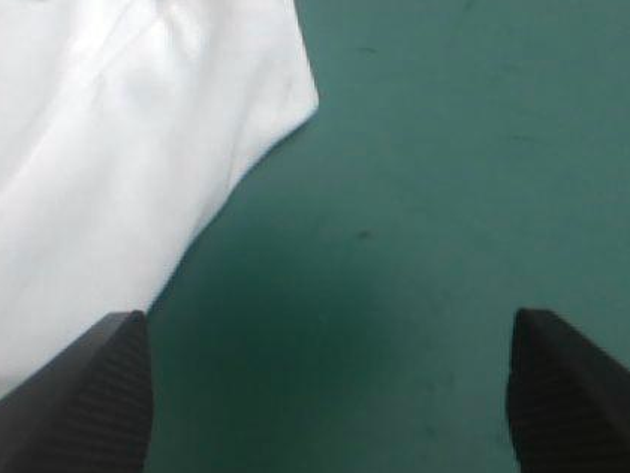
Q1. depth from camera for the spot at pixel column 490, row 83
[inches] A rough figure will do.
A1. 9

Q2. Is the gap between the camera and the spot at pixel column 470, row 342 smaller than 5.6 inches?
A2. no

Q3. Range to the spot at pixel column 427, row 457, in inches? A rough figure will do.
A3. 9

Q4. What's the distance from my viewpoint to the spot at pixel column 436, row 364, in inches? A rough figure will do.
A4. 9

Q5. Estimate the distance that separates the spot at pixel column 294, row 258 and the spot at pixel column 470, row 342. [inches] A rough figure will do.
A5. 2

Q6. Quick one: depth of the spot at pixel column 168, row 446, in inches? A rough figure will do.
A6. 8

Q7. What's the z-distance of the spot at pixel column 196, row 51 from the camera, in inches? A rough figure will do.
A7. 8

